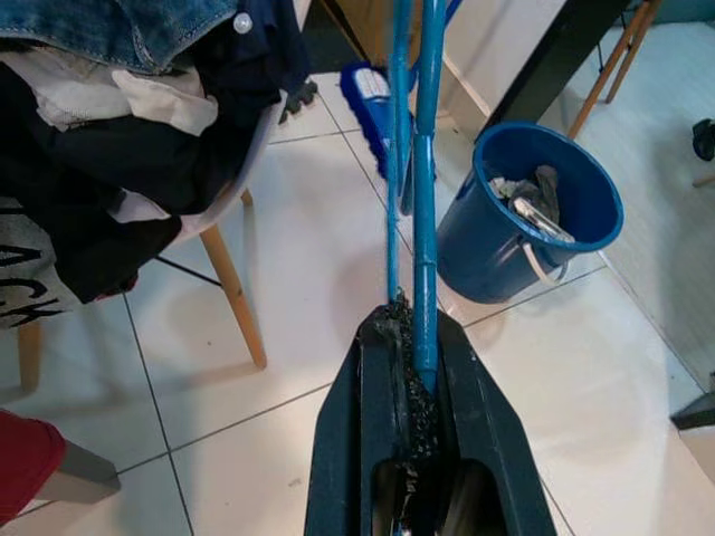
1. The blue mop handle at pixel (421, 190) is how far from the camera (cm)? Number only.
8.6
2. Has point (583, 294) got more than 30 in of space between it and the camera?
yep
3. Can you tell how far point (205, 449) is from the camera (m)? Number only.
0.745
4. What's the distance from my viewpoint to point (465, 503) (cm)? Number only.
6.6
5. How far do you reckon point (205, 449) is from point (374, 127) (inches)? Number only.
32.0
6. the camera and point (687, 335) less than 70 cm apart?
nope
